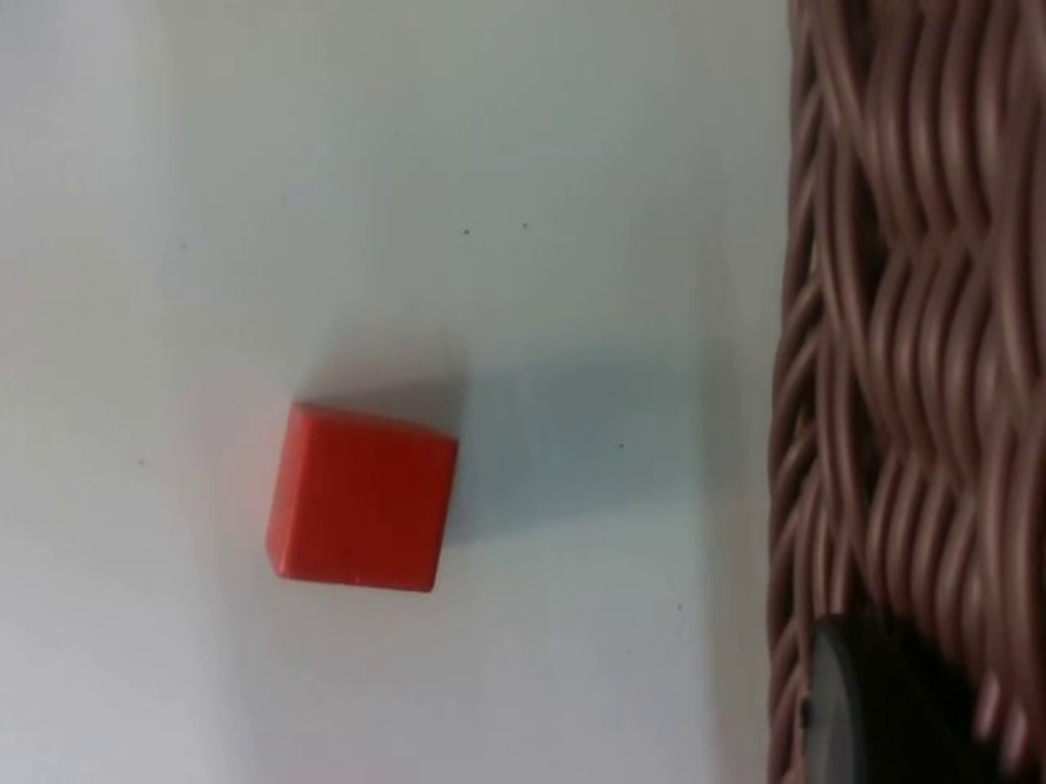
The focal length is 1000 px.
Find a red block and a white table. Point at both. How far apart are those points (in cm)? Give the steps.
Red block: pixel (362, 497), depth ≈ 18.5 cm
White table: pixel (492, 198), depth ≈ 21.2 cm
Offset in the image plane ≈ 6.5 cm
Depth offset = 21.2 - 18.5 = 2.7 cm
Straight-line distance = √(offset in the image plane² + depth offset²) = √(6.5² + 2.7²) = 7.0 cm
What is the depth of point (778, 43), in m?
0.233
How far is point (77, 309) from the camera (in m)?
0.186
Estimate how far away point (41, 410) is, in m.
0.185
